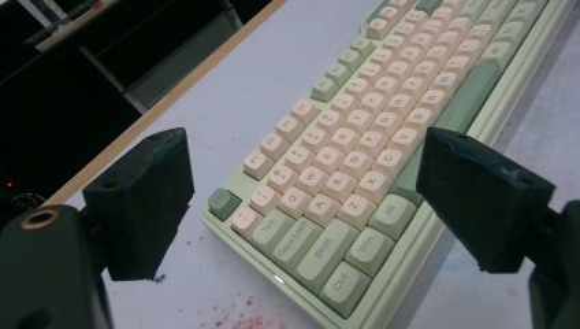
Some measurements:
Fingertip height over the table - 10.2cm.
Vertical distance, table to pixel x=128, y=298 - 0.0cm.
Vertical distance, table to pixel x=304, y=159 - 3.3cm.
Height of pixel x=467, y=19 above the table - 3.2cm.
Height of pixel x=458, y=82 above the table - 2.7cm.
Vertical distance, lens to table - 17.5cm.
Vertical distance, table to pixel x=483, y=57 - 3.0cm.
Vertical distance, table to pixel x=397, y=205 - 2.9cm.
